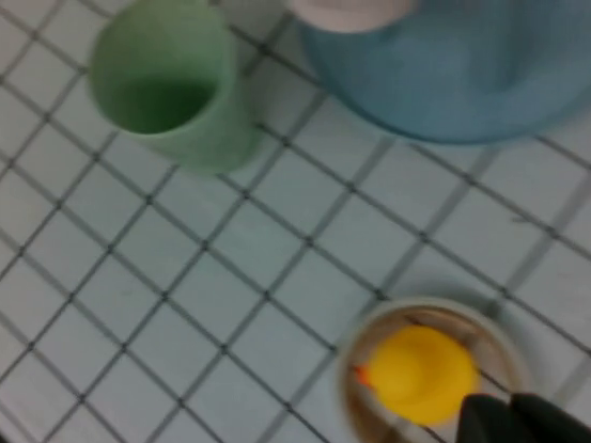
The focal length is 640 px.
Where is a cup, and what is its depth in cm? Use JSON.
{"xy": [165, 80], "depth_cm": 38.0}
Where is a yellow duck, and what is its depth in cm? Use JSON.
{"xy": [421, 374], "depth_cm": 31.5}
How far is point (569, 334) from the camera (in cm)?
32.8
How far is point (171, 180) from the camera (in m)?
0.405
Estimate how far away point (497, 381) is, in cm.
33.0
